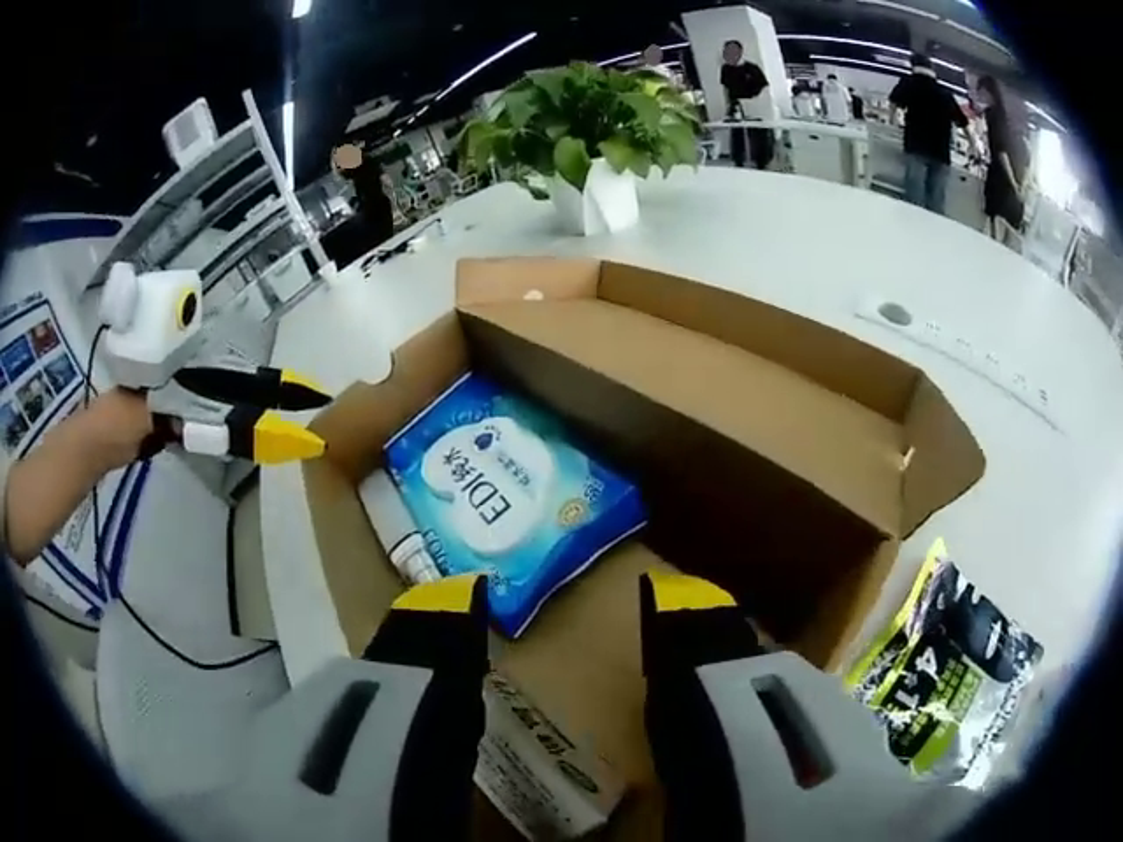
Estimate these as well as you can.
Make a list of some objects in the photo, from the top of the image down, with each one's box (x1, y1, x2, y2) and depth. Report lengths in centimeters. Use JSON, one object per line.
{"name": "green potted plant", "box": [460, 63, 700, 233], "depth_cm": 39.6}
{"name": "cardboard box", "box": [304, 258, 984, 838], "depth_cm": 10.7}
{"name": "blue wipes package", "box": [384, 374, 646, 637], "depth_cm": 21.2}

